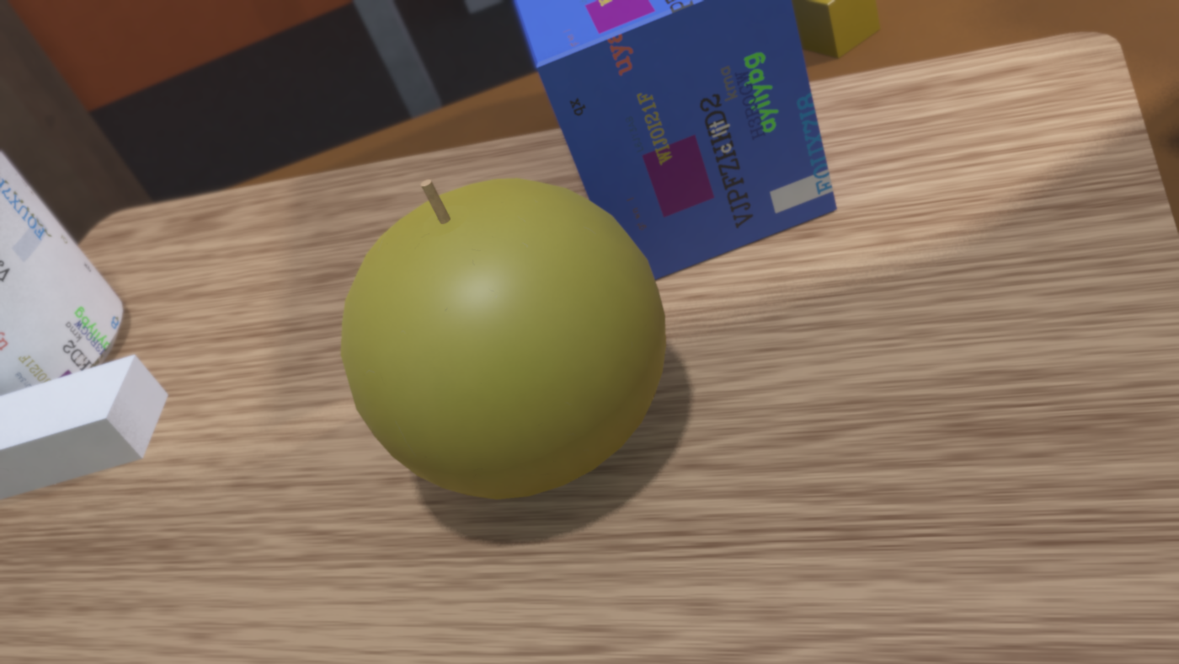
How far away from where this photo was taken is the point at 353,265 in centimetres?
37.1

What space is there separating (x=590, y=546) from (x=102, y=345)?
224 millimetres

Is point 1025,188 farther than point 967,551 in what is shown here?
Yes

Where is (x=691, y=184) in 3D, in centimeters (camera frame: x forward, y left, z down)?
(28.8, -2.8, -4.1)

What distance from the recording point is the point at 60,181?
1.525m

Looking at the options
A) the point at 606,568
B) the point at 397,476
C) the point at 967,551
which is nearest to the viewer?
the point at 967,551

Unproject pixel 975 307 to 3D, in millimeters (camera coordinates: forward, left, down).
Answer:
(255, -95, -6)

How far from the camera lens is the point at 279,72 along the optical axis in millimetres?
2528

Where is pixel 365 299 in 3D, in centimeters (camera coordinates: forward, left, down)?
(22.6, 4.9, -0.7)

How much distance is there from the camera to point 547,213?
8.89 inches

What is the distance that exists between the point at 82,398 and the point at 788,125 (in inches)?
9.11

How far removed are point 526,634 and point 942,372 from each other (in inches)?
4.46

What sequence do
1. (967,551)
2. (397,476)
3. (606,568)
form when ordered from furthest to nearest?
(397,476) → (606,568) → (967,551)

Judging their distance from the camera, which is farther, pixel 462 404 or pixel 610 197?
pixel 610 197

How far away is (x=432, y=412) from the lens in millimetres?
216

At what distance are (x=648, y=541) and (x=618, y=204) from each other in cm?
9.8

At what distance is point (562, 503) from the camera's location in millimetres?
252

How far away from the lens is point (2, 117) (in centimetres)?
145.6

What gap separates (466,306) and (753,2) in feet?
0.368

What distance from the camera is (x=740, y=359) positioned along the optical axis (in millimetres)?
269

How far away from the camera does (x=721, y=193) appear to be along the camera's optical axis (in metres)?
0.291

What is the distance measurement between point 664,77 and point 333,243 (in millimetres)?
170

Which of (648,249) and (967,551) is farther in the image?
(648,249)
